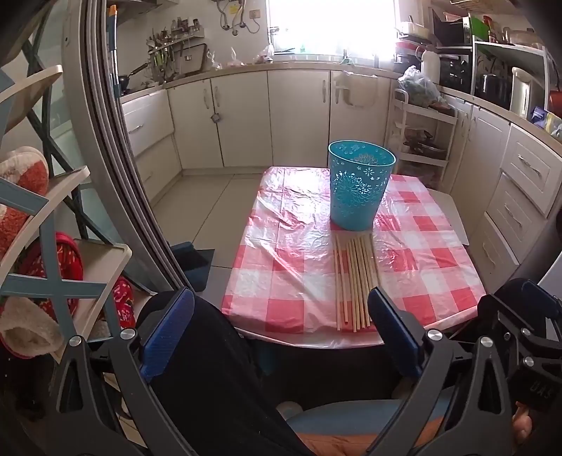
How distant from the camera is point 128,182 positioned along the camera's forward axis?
351mm

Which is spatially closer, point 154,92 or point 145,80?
point 154,92

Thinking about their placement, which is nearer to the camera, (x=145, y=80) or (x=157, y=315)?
(x=157, y=315)

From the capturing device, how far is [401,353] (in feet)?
0.227

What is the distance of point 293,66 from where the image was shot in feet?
3.279

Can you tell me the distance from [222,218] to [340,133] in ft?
2.927

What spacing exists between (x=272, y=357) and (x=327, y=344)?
32.7cm

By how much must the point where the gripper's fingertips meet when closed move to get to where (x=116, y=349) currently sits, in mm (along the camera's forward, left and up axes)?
(-78, 59, -9)

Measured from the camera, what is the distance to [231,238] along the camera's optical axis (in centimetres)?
106.6

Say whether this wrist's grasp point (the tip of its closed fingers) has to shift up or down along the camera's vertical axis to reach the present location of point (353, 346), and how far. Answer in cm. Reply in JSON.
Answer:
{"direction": "down", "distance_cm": 13.2}

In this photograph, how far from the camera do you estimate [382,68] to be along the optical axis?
124.5 cm

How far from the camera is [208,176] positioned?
5.187 feet

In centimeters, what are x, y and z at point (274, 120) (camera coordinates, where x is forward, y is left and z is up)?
(124.8, 2.9, 67.9)

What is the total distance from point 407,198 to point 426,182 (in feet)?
2.792

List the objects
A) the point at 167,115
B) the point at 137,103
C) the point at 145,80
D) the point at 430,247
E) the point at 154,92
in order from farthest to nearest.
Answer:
the point at 145,80 → the point at 167,115 → the point at 154,92 → the point at 137,103 → the point at 430,247

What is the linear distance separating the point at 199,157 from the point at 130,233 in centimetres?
125.1

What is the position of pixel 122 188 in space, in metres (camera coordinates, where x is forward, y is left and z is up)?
(0.345, 0.315, 0.078)

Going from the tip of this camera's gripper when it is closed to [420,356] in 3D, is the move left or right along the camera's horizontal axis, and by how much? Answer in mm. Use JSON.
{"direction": "right", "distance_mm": 54}

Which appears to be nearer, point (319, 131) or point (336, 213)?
point (336, 213)

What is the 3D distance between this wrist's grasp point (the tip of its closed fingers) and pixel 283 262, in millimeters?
251

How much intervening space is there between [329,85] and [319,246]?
1.102 metres

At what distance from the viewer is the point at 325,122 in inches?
47.42

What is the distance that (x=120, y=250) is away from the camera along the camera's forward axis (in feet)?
1.020

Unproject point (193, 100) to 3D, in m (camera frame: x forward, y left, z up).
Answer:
(1.181, 0.578, 0.856)

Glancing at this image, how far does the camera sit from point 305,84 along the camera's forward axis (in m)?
1.068

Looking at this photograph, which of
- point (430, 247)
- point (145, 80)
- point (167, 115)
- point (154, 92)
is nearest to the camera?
point (430, 247)

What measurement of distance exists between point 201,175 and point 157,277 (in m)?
1.263
